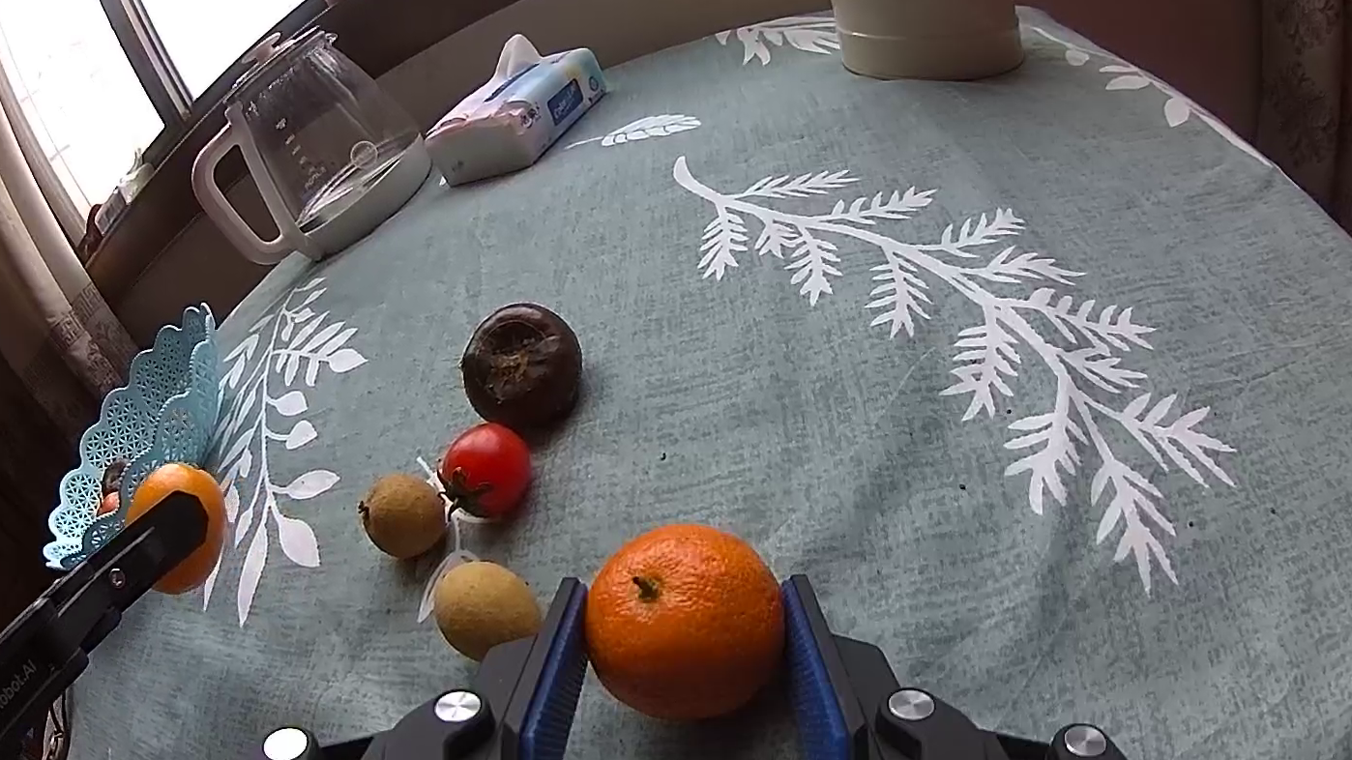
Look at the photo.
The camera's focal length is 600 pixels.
Carrying the oval orange fruit at 681,625 to the light blue lattice basket at 176,367 means a horizontal move to the left in the frame.
Judged by distance to the camera, the tomato at 487,468 versus the oval orange fruit at 681,625 is farther.
the dark round fruit at 520,364 is the destination; in depth from the camera, the light blue lattice basket at 176,367 goes closer
The light blue lattice basket at 176,367, compared to the tissue pack, appears on the left side in the image.
The vertical direction in the picture that takes the tomato at 487,468 to the tissue pack is up.
Taking the tomato at 487,468 as reference, the light blue lattice basket at 176,367 appears on the left side in the photo.
The light blue lattice basket at 176,367 is placed, relative to the dark round fruit at 520,364, to the left in this shot.
